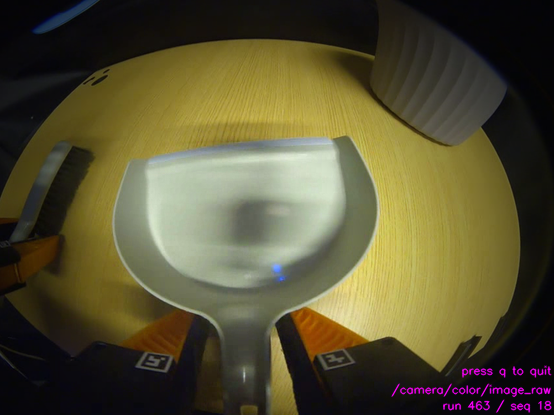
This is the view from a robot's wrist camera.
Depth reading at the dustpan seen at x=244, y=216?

168 millimeters

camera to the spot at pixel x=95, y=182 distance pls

183 millimeters

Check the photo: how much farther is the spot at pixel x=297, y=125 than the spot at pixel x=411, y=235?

40 millimeters

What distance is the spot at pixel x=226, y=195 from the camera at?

171 millimeters

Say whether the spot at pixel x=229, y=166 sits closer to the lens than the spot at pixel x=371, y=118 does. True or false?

true

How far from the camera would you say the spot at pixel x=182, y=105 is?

230 millimeters

